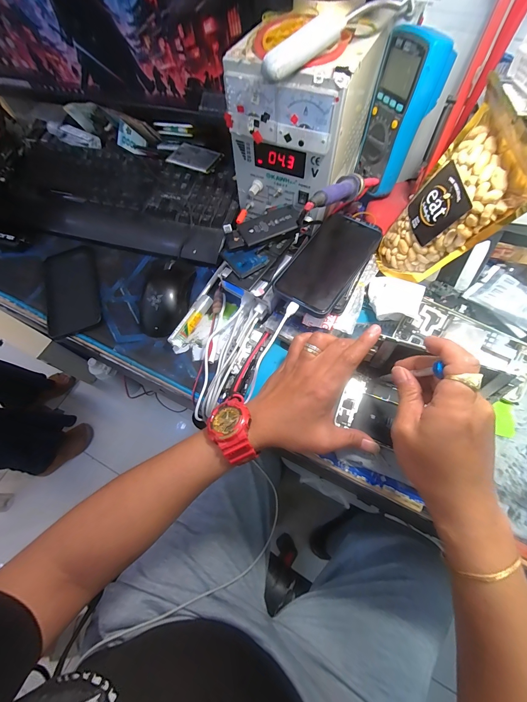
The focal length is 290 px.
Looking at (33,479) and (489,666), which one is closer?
(489,666)

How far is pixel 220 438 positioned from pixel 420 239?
1.049 ft

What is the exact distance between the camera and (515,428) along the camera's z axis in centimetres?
32.7

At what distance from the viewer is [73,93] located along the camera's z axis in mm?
531

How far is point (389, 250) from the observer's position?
1.263ft

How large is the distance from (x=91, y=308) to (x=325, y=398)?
0.372m

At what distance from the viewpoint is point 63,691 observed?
22.7cm

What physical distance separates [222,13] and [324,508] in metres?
1.205

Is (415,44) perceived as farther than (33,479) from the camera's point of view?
No

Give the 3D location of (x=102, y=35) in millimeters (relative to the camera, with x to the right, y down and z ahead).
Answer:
(-242, -476, 434)

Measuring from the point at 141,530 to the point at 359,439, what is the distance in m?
0.244

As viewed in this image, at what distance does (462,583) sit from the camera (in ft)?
0.744

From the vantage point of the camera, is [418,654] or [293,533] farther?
[293,533]

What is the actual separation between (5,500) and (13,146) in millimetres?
1248

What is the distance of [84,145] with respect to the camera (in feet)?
1.837

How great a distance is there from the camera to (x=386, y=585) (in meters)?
0.480

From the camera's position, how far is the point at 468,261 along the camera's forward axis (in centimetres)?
37.4

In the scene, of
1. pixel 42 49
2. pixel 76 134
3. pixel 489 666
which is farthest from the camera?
pixel 76 134

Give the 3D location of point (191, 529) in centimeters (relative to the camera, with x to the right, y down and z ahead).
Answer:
(-12.2, 30.4, 49.0)

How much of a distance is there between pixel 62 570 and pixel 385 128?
2.062 feet

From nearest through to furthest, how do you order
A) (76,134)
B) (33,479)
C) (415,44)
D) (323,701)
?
(415,44), (323,701), (76,134), (33,479)

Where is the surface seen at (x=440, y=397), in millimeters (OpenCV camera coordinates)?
(138, 36, 224)

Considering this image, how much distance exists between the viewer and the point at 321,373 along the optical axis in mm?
307
